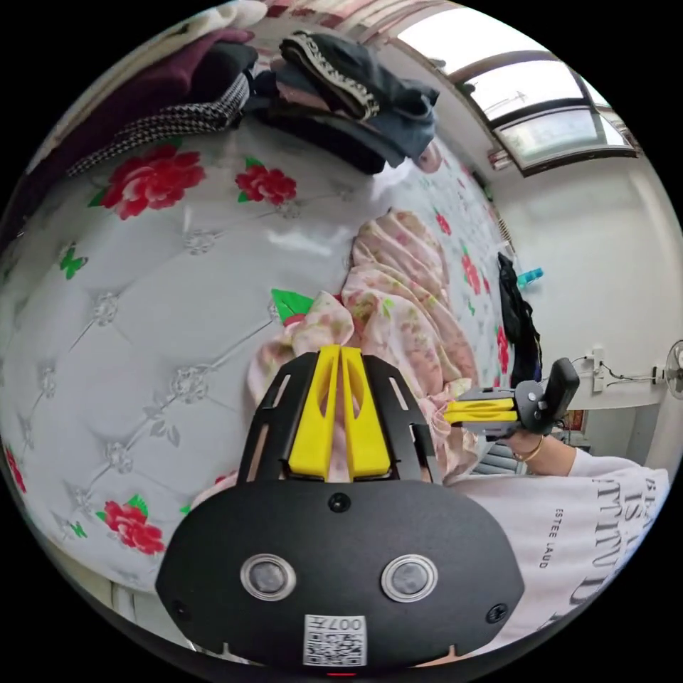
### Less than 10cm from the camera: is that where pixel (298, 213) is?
Nope.

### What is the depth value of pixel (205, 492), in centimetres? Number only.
13.5

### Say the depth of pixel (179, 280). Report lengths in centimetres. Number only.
14.6

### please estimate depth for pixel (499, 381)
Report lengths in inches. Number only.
23.8

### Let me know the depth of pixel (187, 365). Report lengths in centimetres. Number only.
14.7

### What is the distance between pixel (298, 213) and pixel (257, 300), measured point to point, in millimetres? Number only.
131

